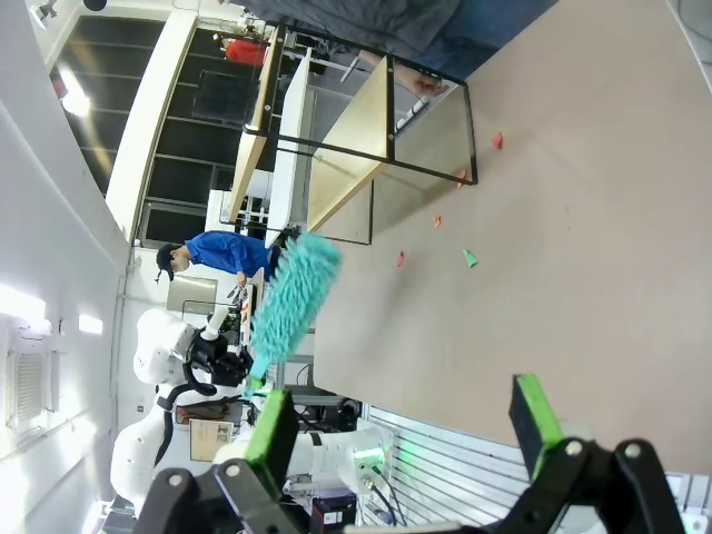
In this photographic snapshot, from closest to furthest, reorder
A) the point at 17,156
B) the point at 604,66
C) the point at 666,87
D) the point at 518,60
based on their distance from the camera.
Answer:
the point at 666,87 < the point at 604,66 < the point at 518,60 < the point at 17,156

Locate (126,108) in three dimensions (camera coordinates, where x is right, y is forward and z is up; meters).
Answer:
(-3.183, 4.831, 2.441)

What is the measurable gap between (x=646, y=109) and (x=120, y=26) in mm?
6777

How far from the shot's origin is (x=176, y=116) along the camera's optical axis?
5.202 meters

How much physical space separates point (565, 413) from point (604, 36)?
43.1 cm

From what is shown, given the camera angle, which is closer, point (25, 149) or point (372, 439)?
point (372, 439)

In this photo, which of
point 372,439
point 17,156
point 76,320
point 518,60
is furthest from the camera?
point 76,320

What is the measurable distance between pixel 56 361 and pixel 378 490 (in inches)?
118.79

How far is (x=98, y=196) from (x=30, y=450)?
2584mm

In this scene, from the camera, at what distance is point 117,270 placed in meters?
4.731

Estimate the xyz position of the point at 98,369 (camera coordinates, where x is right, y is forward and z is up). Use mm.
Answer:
(-2921, 4026, -1054)

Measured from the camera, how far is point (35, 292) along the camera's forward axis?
2.353 m

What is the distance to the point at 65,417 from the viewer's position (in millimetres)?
2930

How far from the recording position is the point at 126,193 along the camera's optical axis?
5.004 m

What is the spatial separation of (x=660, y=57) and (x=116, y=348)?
19.005 ft

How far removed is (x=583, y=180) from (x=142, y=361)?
870mm

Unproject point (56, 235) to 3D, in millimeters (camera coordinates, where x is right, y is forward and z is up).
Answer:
(-2365, 2664, 356)

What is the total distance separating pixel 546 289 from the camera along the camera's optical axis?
16.91 inches

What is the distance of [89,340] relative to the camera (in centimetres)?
370.9

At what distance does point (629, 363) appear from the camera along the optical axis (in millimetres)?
310

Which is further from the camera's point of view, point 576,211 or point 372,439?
point 372,439

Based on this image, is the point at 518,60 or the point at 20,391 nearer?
the point at 518,60

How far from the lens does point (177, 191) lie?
537.7 centimetres
